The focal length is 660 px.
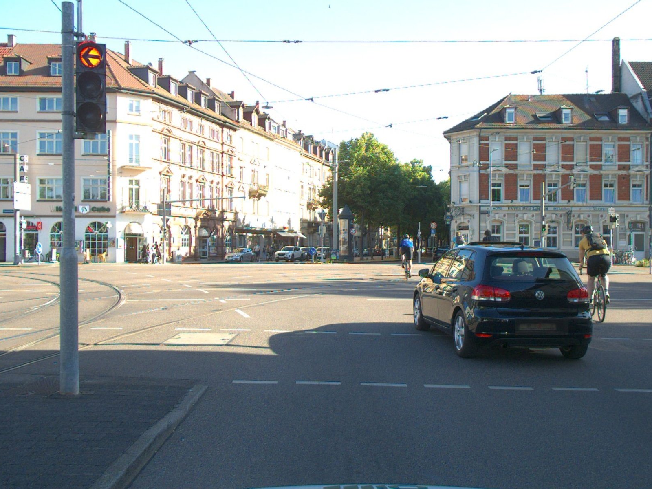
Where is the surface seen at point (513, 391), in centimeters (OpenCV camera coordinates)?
(195, 146, 680)

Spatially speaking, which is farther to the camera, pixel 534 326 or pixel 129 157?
pixel 129 157

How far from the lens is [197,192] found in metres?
68.0

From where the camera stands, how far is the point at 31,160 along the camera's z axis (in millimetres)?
57571

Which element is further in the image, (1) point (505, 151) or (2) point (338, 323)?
(1) point (505, 151)

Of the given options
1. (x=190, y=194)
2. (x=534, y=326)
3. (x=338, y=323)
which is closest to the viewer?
(x=534, y=326)

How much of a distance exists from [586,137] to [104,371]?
57197 mm

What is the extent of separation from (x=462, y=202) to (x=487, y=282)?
51884 mm

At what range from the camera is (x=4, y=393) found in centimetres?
623

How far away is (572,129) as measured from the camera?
56957 millimetres

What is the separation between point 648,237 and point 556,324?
55.8 metres

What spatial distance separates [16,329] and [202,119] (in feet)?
197

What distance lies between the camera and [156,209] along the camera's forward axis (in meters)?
60.2

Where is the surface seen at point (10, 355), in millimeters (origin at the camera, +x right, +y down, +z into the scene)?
(-3922, 1321, 8292)

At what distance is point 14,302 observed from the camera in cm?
1602

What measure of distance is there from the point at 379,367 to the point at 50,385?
366 centimetres

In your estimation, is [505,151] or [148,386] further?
[505,151]

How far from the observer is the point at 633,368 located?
8160 millimetres

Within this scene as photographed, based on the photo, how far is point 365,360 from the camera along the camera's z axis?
836cm

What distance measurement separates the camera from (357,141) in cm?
6859

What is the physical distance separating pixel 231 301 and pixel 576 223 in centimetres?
4933

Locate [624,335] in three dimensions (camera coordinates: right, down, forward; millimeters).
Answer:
(5033, 1466, 11006)

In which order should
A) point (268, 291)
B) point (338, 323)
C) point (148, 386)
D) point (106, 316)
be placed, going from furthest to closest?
point (268, 291) → point (106, 316) → point (338, 323) → point (148, 386)
